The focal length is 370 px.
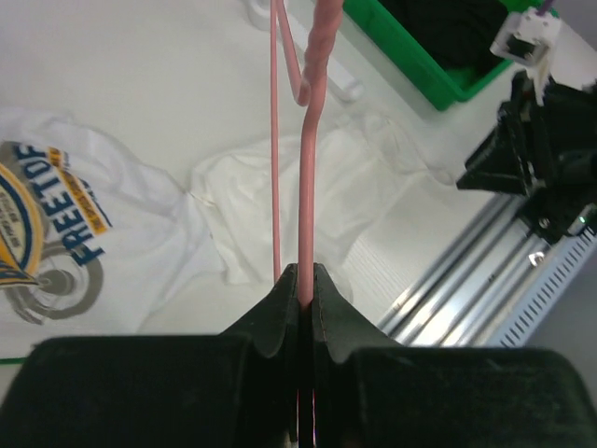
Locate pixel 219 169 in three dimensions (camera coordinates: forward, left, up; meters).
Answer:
(0.447, 0.103, 0.068)

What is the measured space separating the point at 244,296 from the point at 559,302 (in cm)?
42.6

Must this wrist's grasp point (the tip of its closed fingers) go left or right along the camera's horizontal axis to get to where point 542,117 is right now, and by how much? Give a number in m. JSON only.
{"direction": "right", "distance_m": 0.212}

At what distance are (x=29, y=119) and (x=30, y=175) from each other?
7.8 cm

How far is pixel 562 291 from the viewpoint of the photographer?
0.500 m

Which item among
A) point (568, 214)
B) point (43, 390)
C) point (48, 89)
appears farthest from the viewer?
point (568, 214)

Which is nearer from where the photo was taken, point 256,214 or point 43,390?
point 43,390

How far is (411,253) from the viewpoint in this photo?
48.0 centimetres

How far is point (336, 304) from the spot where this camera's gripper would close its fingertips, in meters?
0.051

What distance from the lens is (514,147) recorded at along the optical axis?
0.351 meters

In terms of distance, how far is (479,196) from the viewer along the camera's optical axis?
519 millimetres

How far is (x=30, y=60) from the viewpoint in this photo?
456mm

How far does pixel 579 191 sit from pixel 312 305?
0.562m

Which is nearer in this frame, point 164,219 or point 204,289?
point 164,219

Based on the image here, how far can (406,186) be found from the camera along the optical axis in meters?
0.502

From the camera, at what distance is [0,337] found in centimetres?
25.8

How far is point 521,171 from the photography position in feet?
1.183

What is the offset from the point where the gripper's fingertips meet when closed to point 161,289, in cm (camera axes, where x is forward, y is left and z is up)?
(23.1, 14.9, -4.9)

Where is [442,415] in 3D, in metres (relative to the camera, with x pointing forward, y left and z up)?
(0.029, -0.011, -0.016)

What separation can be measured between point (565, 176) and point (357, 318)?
55.1 cm

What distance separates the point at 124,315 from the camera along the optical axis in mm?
357

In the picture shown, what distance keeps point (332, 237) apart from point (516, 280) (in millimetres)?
262

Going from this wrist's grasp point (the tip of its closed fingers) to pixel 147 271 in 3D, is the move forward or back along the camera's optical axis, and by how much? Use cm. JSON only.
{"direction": "forward", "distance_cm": 22.7}

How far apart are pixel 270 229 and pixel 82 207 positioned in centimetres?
20.4

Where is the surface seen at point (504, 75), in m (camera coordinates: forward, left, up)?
(0.582, -0.324, 0.241)

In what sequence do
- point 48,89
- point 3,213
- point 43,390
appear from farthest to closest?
1. point 48,89
2. point 3,213
3. point 43,390
